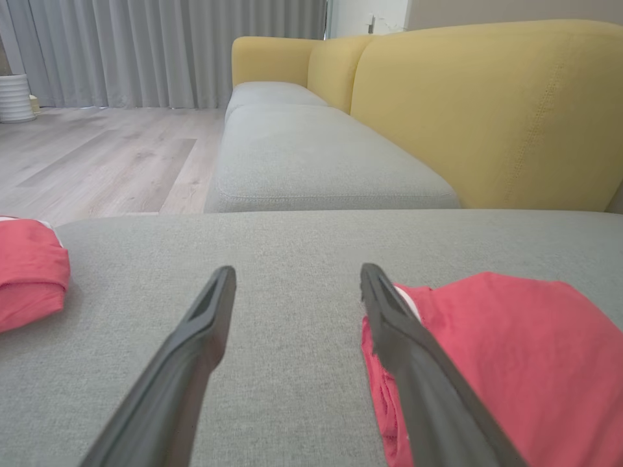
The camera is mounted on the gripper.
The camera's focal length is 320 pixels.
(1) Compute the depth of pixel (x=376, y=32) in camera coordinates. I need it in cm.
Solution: about 208.9 cm
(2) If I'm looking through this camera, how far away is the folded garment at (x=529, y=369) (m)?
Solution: about 0.212 m
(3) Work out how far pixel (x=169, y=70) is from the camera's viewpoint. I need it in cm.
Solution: about 331.9 cm
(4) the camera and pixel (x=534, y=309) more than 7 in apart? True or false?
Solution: true
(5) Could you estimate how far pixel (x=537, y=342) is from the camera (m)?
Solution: about 0.228 m
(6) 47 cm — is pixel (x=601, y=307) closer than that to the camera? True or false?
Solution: true
